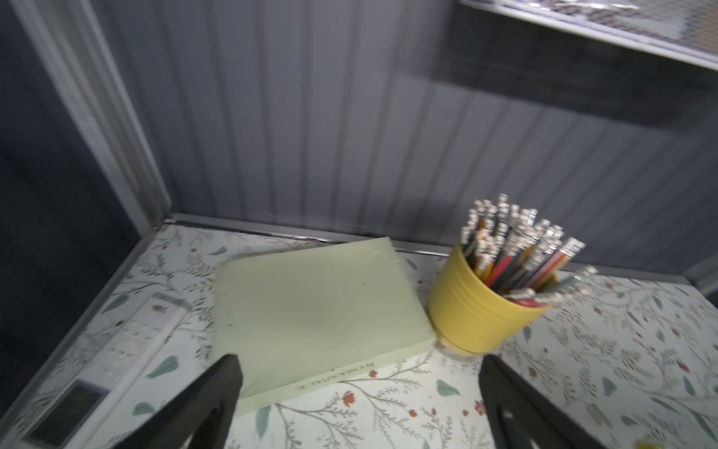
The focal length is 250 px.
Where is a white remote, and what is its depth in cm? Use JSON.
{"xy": [78, 412], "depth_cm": 24.7}
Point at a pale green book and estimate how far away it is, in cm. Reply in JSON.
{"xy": [320, 315], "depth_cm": 33.1}
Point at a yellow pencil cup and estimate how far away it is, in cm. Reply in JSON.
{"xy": [477, 318], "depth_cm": 28.4}
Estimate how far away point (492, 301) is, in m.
0.26
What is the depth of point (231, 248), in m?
0.42
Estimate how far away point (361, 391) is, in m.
0.32
